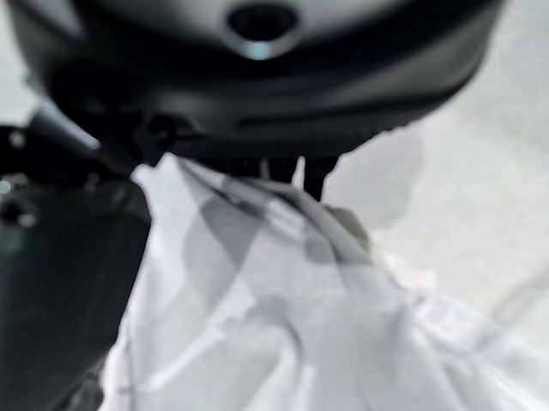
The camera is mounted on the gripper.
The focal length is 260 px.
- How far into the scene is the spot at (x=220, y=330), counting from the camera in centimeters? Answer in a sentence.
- The image puts the spot at (x=220, y=330) at a depth of 13.5 cm.
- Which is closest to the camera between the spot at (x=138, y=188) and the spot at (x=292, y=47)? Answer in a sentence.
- For the spot at (x=138, y=188) versus the spot at (x=292, y=47), closer to the camera is the spot at (x=292, y=47).
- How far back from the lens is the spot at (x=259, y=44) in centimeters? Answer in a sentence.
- The distance from the camera to the spot at (x=259, y=44) is 4.5 cm.
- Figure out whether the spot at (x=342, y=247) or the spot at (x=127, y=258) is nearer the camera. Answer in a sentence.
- Measured from the camera, the closer of the spot at (x=127, y=258) and the spot at (x=342, y=247) is the spot at (x=127, y=258).
